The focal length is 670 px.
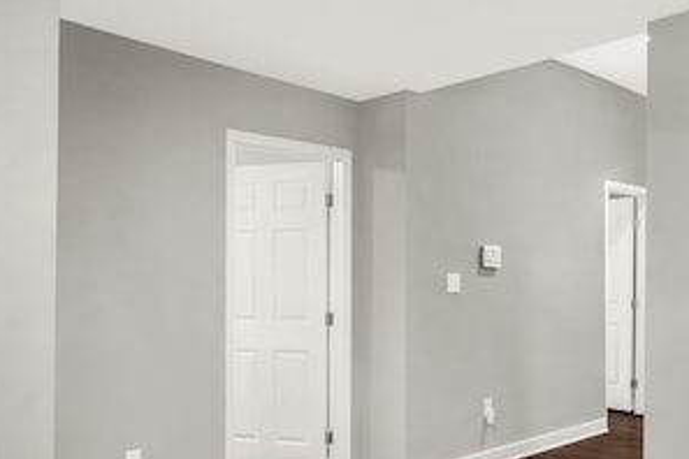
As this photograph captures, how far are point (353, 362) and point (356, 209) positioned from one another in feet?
3.23

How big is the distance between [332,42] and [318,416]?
7.57 feet

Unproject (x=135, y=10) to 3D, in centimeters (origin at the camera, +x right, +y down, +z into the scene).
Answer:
(-91, -95, 293)

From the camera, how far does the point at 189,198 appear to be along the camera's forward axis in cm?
347

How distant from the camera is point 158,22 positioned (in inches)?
121

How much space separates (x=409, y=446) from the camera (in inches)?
157

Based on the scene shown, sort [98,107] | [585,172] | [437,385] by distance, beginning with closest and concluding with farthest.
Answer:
1. [98,107]
2. [437,385]
3. [585,172]

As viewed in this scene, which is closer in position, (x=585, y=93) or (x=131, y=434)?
(x=131, y=434)

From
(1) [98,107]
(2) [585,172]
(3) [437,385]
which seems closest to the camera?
(1) [98,107]

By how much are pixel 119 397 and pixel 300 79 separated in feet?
6.68

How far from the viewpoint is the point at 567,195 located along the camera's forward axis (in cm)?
530

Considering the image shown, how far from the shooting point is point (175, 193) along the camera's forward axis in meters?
3.42

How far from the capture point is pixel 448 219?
4.35 metres

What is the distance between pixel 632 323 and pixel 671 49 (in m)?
4.12

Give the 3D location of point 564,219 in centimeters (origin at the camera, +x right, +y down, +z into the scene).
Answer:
(171, -7, 527)

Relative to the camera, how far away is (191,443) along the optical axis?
342 cm

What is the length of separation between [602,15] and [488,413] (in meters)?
2.67

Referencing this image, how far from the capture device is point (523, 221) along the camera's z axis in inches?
193

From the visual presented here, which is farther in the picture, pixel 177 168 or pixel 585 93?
pixel 585 93

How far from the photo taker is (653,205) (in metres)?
3.06

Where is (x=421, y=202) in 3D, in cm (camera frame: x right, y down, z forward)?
(47, -15, 417)

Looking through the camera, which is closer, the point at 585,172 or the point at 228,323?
the point at 228,323

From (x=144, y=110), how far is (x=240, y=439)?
231cm
